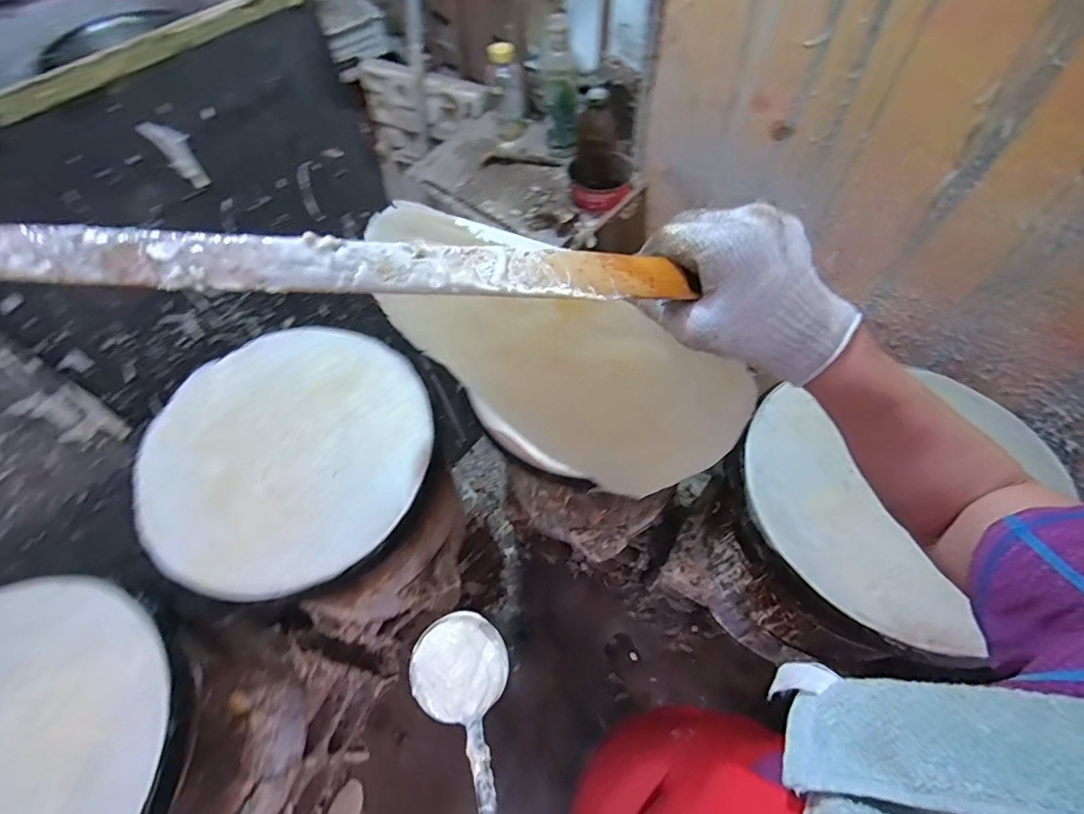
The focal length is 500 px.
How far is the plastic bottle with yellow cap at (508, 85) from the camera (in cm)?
107.3
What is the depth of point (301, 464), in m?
0.661
